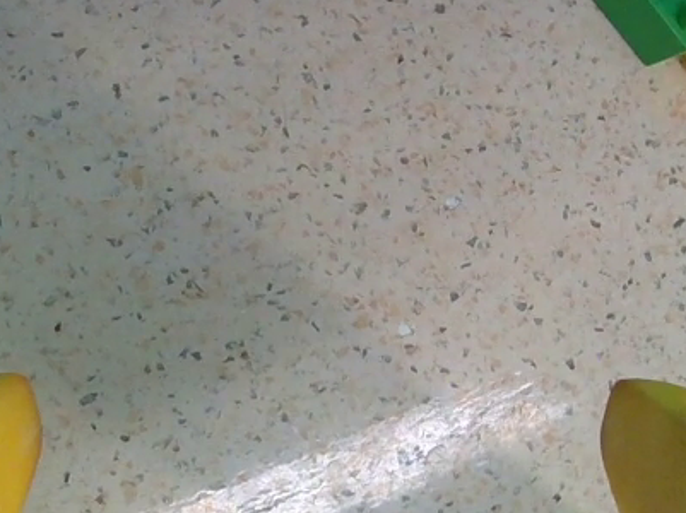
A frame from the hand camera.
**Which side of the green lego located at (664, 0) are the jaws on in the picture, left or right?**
Left

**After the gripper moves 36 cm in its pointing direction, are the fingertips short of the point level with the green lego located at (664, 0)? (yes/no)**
No

